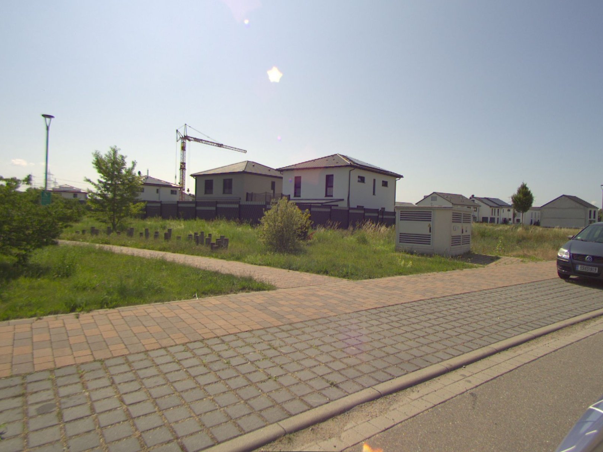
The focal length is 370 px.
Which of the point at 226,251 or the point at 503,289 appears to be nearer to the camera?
the point at 503,289

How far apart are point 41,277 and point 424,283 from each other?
7440 mm

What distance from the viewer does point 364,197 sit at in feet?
129

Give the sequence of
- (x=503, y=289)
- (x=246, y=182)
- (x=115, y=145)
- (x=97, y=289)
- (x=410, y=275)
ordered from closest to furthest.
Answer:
(x=97, y=289), (x=503, y=289), (x=410, y=275), (x=115, y=145), (x=246, y=182)

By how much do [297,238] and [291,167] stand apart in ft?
93.5

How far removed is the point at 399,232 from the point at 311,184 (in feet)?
86.5

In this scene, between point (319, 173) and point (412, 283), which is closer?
point (412, 283)

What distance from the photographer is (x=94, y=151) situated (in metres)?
21.8

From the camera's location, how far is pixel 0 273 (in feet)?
22.6

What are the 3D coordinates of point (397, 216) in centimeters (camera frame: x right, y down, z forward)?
(358, -35, 1394)

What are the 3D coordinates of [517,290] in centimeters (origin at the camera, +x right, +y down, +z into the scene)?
(441, 127, 765)

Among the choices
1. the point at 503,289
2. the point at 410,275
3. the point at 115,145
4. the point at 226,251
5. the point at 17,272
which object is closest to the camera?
the point at 17,272

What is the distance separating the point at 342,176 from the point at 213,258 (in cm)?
2767

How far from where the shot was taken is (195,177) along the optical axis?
51.5m

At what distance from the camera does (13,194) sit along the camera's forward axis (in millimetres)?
7305

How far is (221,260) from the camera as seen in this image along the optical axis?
10.7 meters

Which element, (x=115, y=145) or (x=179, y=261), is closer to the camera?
(x=179, y=261)

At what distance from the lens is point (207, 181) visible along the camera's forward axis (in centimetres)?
4993

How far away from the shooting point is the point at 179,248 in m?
12.7

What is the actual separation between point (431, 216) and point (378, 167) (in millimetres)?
29108

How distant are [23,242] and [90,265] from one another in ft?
4.13

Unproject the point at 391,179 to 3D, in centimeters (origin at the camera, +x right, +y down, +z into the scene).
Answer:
(1065, -529, 4397)

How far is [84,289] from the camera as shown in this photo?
20.1 ft
